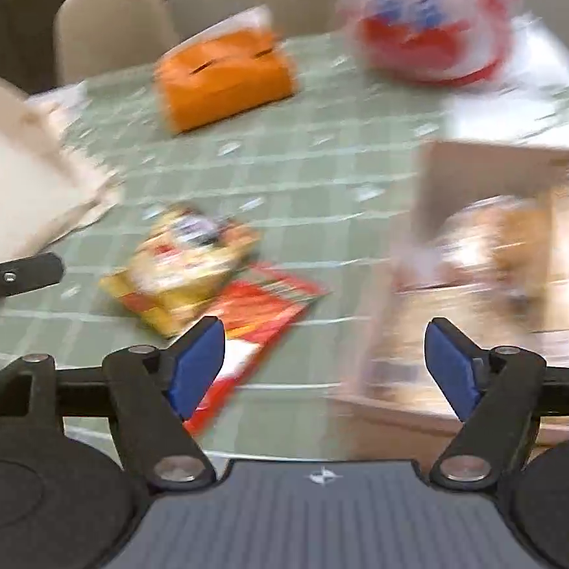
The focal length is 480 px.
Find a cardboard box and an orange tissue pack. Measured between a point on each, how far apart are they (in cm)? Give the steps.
Cardboard box: pixel (506, 157), depth ~ 30.2 cm
Orange tissue pack: pixel (224, 85), depth ~ 51.4 cm
Gap in the image plane ~ 25.2 cm
Depth gap = 51.4 - 30.2 = 21.2 cm
Straight-line distance = sqrt(gap in the image plane**2 + depth gap**2) = sqrt(25.2**2 + 21.2**2) = 32.9 cm
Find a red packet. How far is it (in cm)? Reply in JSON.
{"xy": [263, 313], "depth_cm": 30.9}
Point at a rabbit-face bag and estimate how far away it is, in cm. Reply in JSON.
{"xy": [431, 1], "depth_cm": 44.7}
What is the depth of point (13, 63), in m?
1.556
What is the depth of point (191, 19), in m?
1.336
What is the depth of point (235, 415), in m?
0.262
